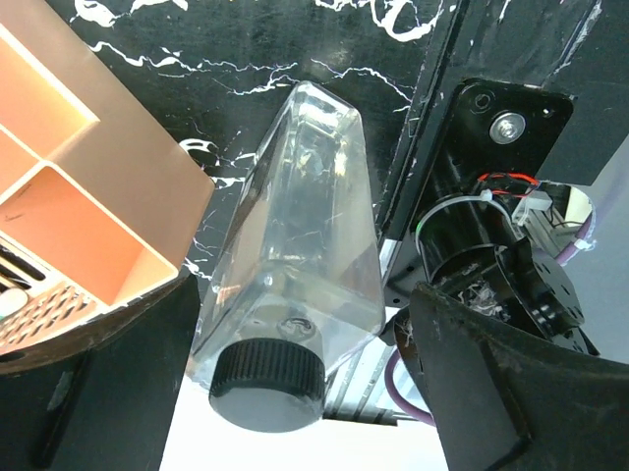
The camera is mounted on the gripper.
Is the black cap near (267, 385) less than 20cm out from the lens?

yes

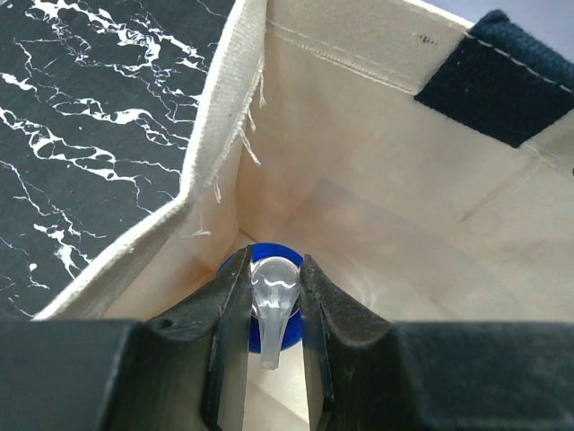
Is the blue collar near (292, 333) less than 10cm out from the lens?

no

